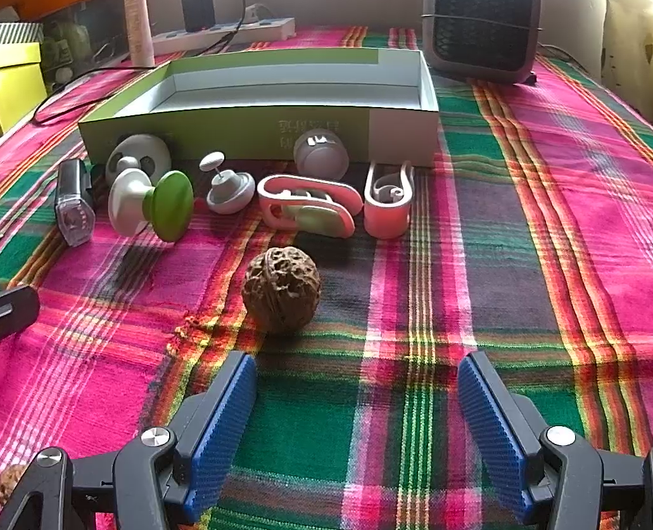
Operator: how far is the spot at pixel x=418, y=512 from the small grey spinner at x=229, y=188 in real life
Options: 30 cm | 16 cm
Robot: 16 cm
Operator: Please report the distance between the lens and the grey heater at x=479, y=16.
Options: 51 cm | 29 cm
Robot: 29 cm
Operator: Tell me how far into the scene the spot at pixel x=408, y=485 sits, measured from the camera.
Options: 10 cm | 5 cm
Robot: 10 cm
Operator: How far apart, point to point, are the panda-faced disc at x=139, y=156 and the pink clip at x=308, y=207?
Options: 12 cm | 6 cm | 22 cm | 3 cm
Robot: 12 cm
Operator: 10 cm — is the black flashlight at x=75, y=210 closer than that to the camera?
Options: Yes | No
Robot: No
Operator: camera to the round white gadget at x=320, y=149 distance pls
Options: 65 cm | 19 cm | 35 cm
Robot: 19 cm
